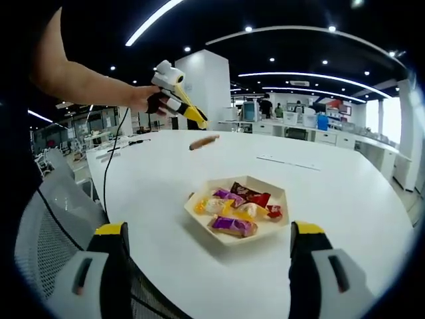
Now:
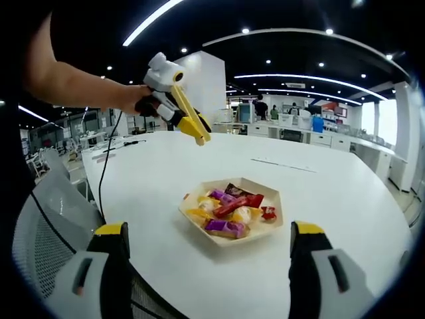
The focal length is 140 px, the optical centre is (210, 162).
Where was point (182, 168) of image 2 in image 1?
[188, 167]
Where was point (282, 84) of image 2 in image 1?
[286, 82]
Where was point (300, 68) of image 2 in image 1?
[304, 66]
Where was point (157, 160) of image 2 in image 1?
[162, 159]
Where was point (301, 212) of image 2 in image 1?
[306, 212]
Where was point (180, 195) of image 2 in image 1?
[186, 193]
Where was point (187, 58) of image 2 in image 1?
[191, 57]
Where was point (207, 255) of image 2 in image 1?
[212, 254]
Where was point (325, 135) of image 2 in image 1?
[330, 133]
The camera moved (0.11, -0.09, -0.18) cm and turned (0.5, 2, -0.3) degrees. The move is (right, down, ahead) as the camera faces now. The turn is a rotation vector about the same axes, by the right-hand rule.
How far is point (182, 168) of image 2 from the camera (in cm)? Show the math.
Match in image 1: (188, 167)
Lens distortion: small
With the camera's turn undone = (188, 167) rotated by (-0.5, -2, 0.3) degrees = (183, 168)
Parallax in x = 183 - 182 = 1 px, too small to triangulate
Depth by eye: about 54.1 cm
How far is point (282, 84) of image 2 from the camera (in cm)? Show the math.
Match in image 1: (286, 82)
Lens distortion: too large to triangulate
Depth by eye: about 485.5 cm
